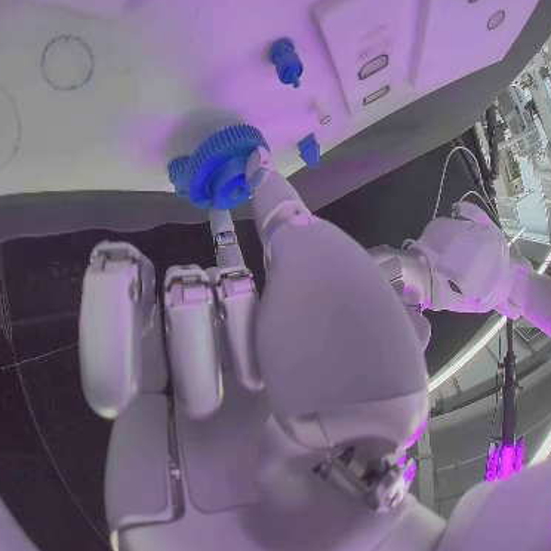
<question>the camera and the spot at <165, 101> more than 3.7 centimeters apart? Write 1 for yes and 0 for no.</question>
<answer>1</answer>
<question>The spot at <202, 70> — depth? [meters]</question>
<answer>I'd say 0.073 meters.</answer>
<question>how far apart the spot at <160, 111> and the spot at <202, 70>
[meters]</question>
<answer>Approximately 0.032 meters.</answer>
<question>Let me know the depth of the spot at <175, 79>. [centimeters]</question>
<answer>I'd say 7.1 centimeters.</answer>
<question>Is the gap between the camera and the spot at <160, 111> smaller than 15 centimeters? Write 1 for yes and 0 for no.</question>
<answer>1</answer>
